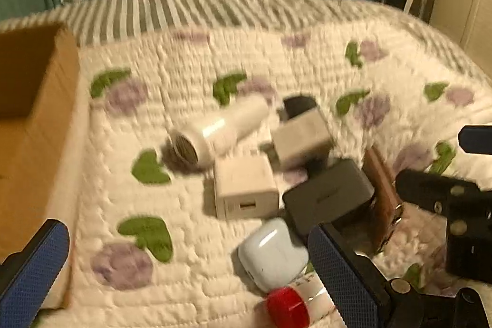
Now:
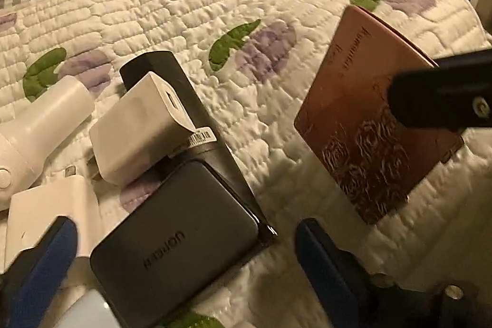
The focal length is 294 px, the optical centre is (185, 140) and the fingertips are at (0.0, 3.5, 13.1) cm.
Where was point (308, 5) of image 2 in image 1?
[399, 87]
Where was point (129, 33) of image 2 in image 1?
[286, 74]
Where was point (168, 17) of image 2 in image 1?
[311, 71]
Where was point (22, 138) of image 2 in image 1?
[230, 124]
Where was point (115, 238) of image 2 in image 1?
[298, 188]
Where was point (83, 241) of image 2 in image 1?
[274, 192]
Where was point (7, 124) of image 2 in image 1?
[210, 112]
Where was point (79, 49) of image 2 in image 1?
[255, 76]
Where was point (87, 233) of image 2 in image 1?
[276, 187]
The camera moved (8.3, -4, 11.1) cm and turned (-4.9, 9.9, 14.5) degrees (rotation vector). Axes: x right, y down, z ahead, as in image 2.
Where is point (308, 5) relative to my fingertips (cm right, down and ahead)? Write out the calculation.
Match in image 1: (399, 87)
Lens distortion: too large to triangulate
Depth ≈ 18.3 cm
Right of the camera ≈ 9.0 cm
Down from the camera ≈ -9.8 cm
From the fingertips = (right, down, depth) - fingertips = (9.0, -9.8, 18.3) - (0.0, 3.5, 13.1) = (9.0, -13.3, 5.2) cm
Between the fingers? no
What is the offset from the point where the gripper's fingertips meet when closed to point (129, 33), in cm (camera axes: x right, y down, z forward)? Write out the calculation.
Match in image 1: (286, 74)
Lens distortion: too large to triangulate
Depth ≈ 22.4 cm
Right of the camera ≈ -4.5 cm
Down from the camera ≈ -8.7 cm
From the fingertips = (right, down, depth) - fingertips = (-4.5, -8.7, 22.4) - (0.0, 3.5, 13.1) = (-4.5, -12.2, 9.3) cm
Between the fingers? no
